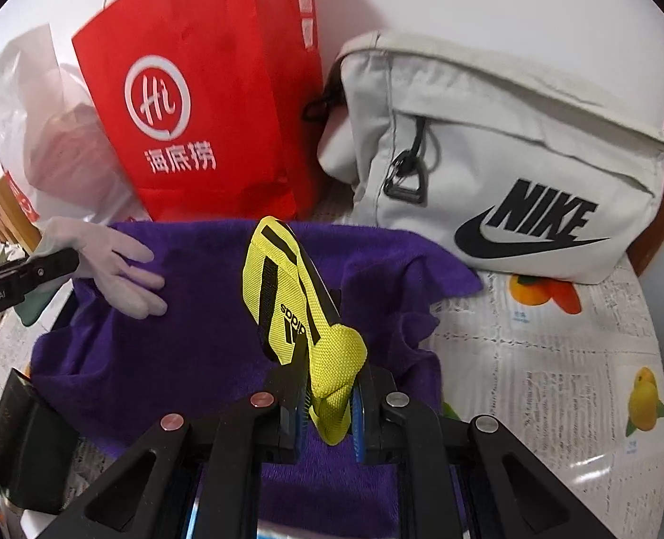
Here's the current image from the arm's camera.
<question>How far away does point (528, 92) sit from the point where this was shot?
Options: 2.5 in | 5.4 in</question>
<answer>5.4 in</answer>
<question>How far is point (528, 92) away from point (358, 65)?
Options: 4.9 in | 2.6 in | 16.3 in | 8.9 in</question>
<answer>4.9 in</answer>
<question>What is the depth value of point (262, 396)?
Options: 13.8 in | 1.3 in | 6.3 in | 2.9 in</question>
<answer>2.9 in</answer>
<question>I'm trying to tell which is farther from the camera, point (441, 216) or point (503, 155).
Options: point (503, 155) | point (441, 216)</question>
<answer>point (441, 216)</answer>
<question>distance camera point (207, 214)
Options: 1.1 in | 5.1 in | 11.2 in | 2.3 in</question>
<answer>11.2 in</answer>
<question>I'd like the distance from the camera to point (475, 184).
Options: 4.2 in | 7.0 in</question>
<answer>7.0 in</answer>
